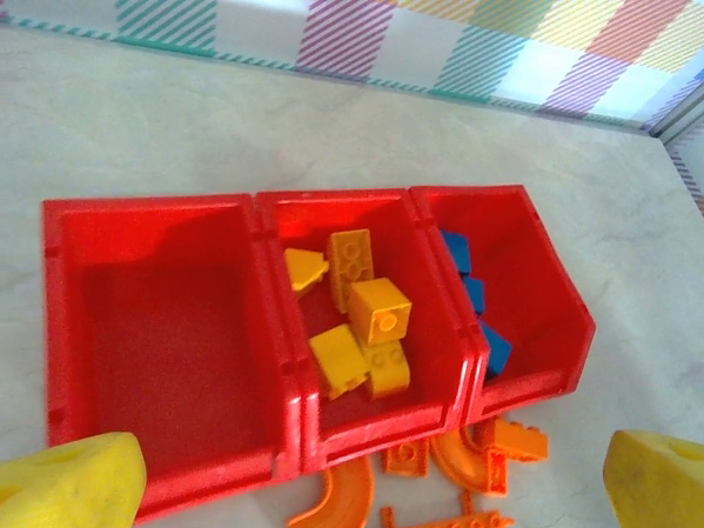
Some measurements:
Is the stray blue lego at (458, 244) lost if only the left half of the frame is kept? Yes.
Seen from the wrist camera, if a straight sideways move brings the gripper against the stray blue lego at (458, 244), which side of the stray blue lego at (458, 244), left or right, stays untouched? Right.
